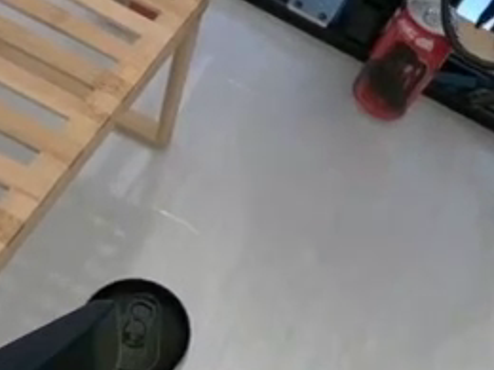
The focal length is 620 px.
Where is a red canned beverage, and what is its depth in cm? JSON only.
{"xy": [411, 50], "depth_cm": 57.0}
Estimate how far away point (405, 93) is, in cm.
61.2
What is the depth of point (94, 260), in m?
0.47
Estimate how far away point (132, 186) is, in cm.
51.7
